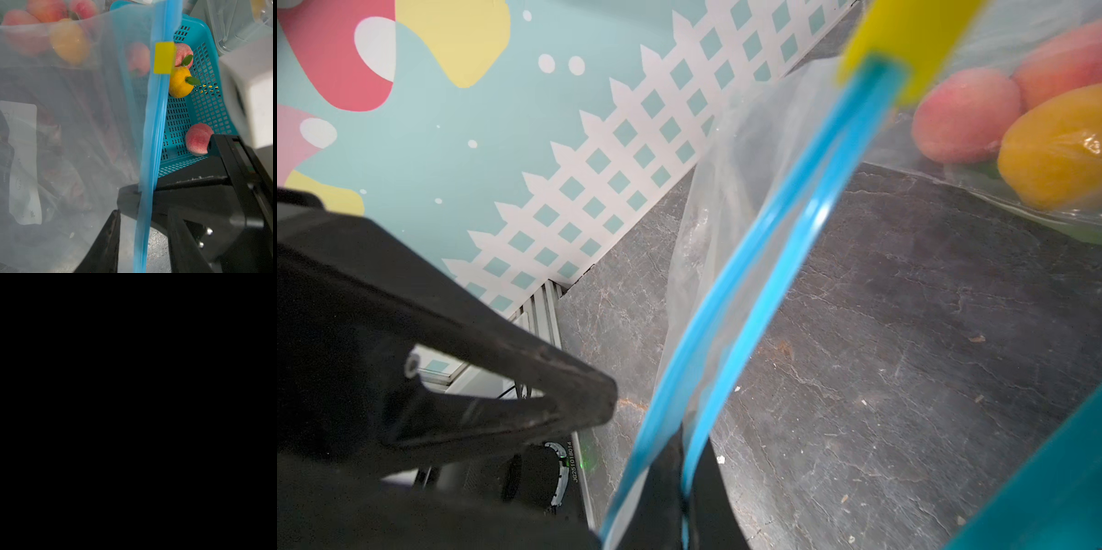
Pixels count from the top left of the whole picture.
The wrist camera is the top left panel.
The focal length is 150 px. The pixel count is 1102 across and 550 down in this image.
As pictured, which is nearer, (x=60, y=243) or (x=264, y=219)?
(x=264, y=219)

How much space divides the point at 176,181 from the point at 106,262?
61mm

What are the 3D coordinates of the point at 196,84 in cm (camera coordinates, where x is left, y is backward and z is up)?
(-14.7, -36.1, 12.0)

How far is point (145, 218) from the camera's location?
10.9cm

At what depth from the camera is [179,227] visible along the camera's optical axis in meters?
0.077

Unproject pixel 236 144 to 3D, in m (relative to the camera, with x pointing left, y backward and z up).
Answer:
(-0.080, -0.119, -0.005)

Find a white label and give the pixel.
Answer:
(22,160)

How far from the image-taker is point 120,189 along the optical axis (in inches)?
5.02

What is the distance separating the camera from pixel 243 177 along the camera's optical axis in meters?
0.095

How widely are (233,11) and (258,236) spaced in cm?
46.1

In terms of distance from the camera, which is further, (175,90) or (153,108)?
(175,90)

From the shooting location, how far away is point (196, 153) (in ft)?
1.193

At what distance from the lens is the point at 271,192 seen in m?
0.084

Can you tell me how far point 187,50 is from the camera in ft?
1.253

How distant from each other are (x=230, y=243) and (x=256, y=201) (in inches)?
1.13

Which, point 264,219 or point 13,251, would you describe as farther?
point 13,251

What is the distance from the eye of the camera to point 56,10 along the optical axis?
292 millimetres

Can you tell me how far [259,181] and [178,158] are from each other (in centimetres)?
29.9
